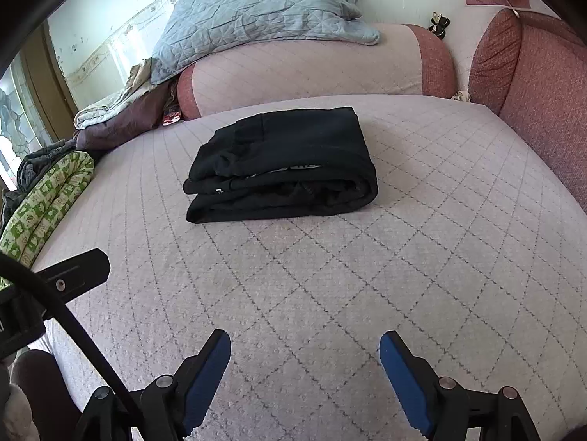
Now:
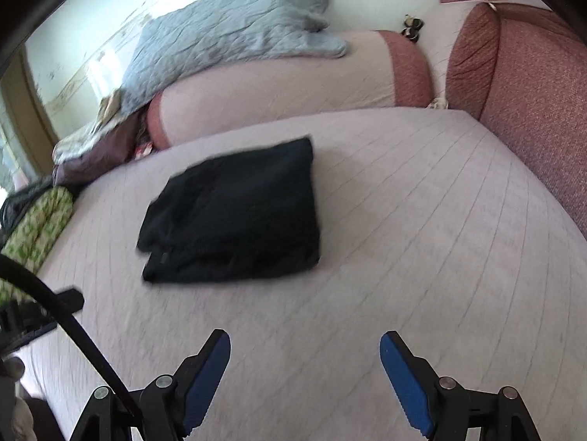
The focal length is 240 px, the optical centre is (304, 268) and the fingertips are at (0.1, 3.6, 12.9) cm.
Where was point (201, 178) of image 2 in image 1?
[250, 132]
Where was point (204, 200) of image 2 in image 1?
[259, 145]
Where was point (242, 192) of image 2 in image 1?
[300, 138]
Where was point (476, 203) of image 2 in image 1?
[499, 177]
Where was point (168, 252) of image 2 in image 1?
[228, 182]
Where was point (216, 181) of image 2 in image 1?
[266, 135]
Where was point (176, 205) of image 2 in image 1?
[230, 148]
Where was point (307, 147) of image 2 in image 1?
[353, 114]
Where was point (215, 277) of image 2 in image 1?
[273, 207]
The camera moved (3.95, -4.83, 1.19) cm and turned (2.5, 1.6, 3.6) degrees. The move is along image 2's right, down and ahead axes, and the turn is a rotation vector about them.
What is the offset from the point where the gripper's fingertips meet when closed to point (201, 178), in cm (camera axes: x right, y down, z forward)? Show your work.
Same point in image 1: (250, 132)
Lens distortion: too large to triangulate
Depth ≈ 24.4 cm
Right of the camera ≈ -11.9 cm
Down from the camera ≈ -10.3 cm
From the fingertips = (right, down, depth) - fingertips = (-11.9, -10.3, 24.4) - (0.1, 3.6, 12.9) = (-12.0, -13.9, 11.5) cm
Would closing now pinch that exact spot? no
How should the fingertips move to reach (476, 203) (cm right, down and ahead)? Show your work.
Same point in image 1: (499, 177)
Lens distortion: too large to triangulate
Depth ≈ 20.9 cm
Right of the camera ≈ 19.1 cm
Down from the camera ≈ -7.2 cm
From the fingertips = (right, down, depth) - fingertips = (19.1, -7.2, 20.9) - (0.1, 3.6, 12.9) = (19.0, -10.8, 8.0) cm
Would closing now pinch that exact spot? no
